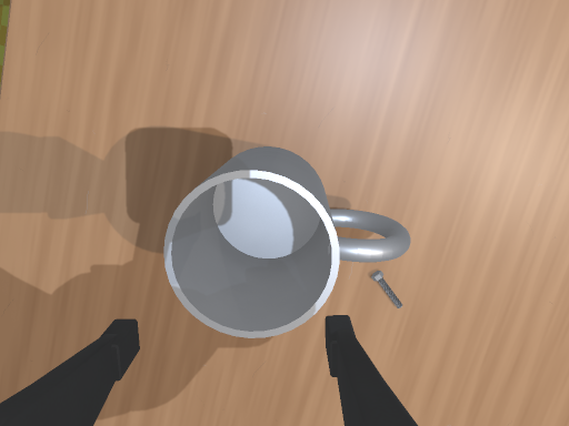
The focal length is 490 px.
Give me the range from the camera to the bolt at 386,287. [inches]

about 11.6 in

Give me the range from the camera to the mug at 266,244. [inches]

about 11.5 in

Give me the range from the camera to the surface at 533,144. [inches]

about 10.9 in

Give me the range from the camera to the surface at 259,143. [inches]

about 11.1 in

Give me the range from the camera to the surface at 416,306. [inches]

about 11.9 in

